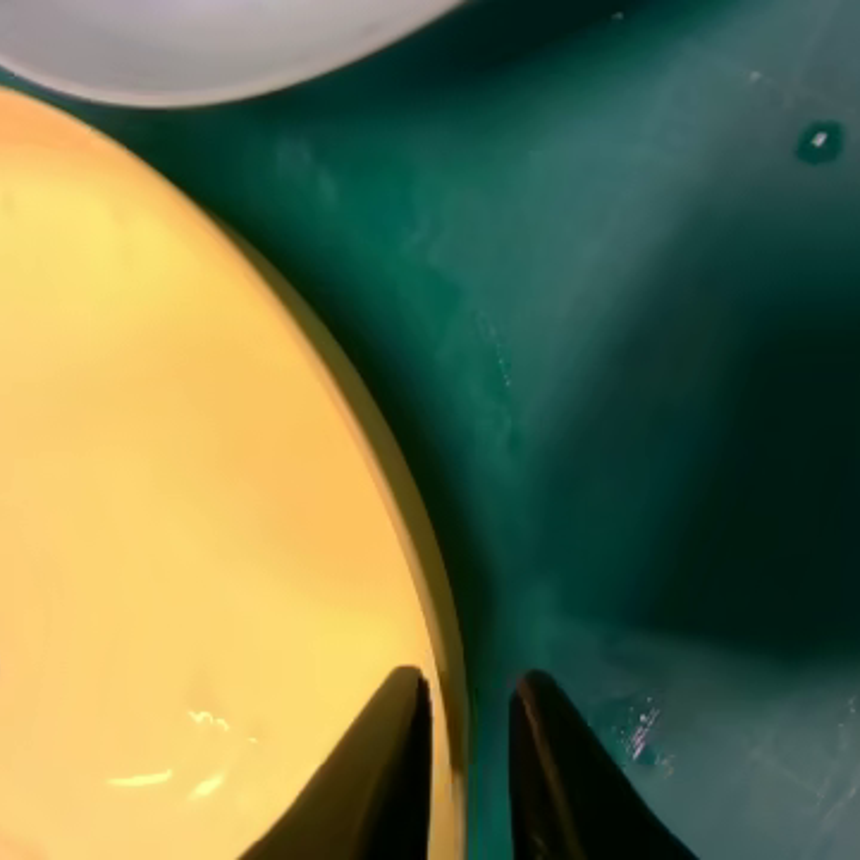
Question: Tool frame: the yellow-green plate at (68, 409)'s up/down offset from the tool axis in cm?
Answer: Up by 2 centimeters

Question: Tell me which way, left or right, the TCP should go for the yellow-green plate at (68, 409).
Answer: Left

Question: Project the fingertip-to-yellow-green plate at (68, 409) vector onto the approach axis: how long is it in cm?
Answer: ~5 centimeters

